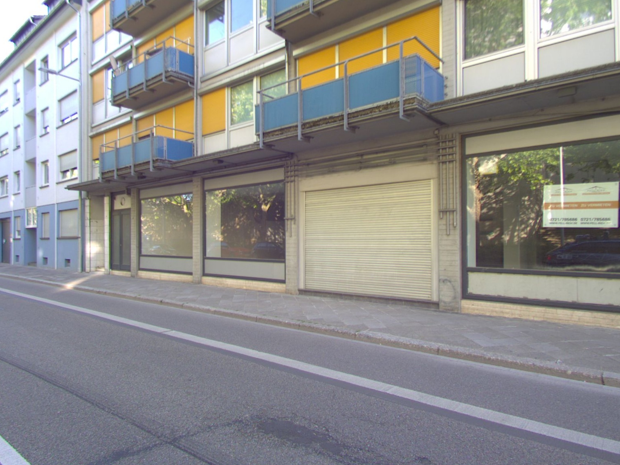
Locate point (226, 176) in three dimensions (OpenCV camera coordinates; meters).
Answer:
(-2.55, -1.66, 12.26)

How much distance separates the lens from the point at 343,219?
9752mm

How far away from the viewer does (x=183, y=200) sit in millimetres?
15328

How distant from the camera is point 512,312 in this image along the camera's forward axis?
7.52 m

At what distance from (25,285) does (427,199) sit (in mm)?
15094

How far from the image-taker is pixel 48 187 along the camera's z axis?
68.2 feet

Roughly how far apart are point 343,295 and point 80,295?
317 inches

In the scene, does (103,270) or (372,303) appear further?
(103,270)

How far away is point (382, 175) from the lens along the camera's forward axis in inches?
359

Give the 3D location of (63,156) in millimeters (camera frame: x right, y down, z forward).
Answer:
(-12440, -3748, 19670)

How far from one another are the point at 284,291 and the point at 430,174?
4.68m

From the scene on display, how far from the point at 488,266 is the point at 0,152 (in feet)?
104

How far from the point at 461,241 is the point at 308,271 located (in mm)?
3793

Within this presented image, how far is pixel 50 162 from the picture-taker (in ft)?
67.6

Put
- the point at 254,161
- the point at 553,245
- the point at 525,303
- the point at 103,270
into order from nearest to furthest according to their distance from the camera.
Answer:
the point at 525,303
the point at 254,161
the point at 103,270
the point at 553,245

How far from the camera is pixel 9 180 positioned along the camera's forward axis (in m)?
25.1

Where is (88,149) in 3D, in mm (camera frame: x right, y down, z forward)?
(-10083, -3701, 17869)

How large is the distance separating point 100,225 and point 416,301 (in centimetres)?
1529

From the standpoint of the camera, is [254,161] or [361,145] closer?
[361,145]

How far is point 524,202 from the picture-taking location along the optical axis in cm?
1245

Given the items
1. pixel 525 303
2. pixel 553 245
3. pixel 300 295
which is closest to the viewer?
pixel 525 303

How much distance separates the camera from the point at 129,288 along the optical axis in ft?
40.7

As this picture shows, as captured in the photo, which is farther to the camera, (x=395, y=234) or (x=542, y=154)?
(x=395, y=234)
